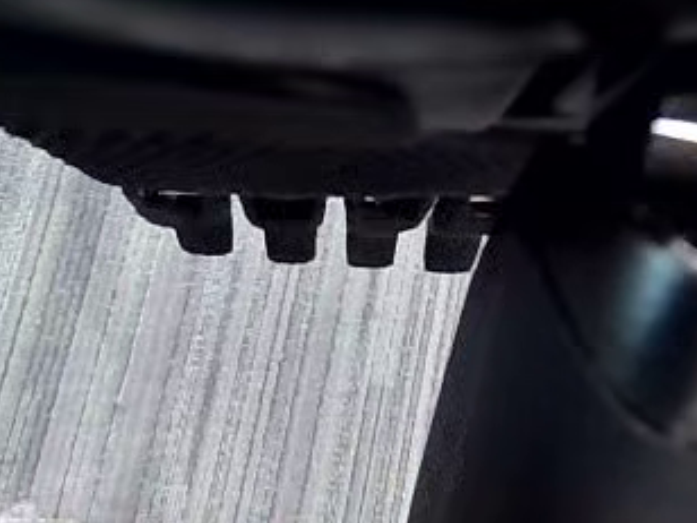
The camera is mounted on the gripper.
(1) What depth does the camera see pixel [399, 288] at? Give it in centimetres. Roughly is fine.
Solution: 59
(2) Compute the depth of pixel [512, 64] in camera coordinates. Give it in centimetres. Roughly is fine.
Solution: 5
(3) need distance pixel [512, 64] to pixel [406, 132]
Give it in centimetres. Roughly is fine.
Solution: 1
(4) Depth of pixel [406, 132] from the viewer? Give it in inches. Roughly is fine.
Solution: 2
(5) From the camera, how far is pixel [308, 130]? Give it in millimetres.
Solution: 52
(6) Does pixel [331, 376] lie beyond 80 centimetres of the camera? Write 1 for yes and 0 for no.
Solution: 0
